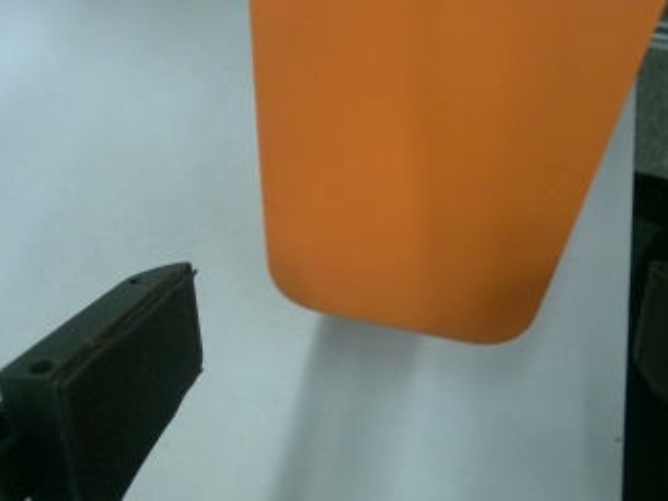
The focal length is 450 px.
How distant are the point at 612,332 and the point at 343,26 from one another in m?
0.144

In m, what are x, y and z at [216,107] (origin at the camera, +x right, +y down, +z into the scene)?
(-0.053, -0.065, 0.211)

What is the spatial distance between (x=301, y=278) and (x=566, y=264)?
0.356ft

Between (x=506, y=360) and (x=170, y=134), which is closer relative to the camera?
(x=506, y=360)

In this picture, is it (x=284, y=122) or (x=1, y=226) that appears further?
(x=1, y=226)

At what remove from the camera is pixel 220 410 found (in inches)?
6.34

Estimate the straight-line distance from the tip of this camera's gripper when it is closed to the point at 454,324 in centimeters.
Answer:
2.0

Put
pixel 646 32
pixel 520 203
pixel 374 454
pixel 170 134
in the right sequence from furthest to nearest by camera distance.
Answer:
pixel 170 134 → pixel 374 454 → pixel 520 203 → pixel 646 32

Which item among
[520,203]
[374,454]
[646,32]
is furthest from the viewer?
[374,454]

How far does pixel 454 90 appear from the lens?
85 mm

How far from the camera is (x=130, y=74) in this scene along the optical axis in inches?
8.77

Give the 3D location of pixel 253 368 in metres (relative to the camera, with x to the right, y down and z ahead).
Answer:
(-0.028, 0.042, 0.165)

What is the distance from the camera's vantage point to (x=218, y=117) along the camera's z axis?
8.22 inches

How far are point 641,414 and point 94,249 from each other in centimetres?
25.5

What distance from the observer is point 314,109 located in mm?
95

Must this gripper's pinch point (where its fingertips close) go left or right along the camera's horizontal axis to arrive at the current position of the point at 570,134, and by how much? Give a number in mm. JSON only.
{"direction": "right", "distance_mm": 27}

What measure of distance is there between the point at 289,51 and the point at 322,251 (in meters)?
0.048

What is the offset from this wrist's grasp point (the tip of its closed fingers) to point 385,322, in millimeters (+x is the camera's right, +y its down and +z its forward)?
(-4, 13, 15)

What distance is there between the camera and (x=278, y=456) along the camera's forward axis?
153mm

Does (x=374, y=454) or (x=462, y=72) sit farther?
(x=374, y=454)

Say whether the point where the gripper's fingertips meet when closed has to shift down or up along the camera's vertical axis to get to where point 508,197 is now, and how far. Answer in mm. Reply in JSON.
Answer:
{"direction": "up", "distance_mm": 19}

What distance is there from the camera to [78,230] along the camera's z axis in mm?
193

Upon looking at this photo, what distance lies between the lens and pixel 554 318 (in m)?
0.162

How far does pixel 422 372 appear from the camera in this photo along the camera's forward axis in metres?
0.159

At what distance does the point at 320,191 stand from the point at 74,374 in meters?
0.064

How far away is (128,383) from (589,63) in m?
0.090

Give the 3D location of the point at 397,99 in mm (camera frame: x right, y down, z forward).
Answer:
(13, -30, 89)
